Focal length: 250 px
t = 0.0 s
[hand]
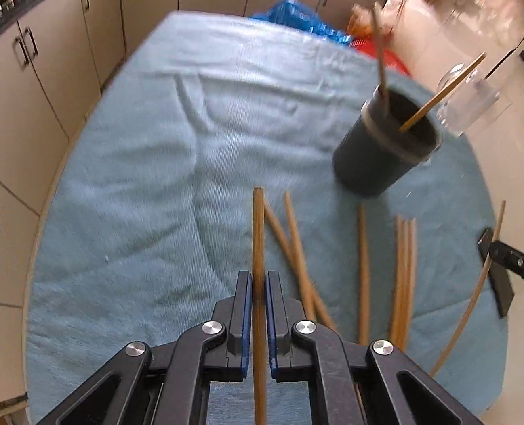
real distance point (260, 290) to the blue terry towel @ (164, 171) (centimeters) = 15.5
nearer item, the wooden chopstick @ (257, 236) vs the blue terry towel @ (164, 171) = wooden chopstick
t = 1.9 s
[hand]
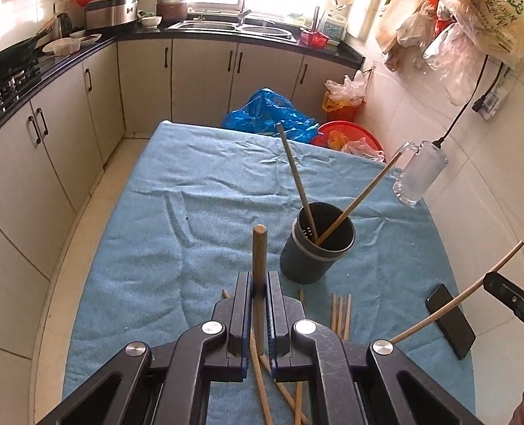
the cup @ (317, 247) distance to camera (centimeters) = 29.0
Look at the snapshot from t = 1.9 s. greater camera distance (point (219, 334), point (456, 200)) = point (456, 200)
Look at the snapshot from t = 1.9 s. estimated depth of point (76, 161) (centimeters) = 97.7
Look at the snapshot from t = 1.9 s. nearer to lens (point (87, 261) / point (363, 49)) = point (87, 261)
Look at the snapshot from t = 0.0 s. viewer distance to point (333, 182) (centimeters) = 26.2
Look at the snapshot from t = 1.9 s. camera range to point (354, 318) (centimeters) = 34.0
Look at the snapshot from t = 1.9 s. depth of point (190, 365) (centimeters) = 5.7
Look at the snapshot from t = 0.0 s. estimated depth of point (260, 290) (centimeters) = 12.0
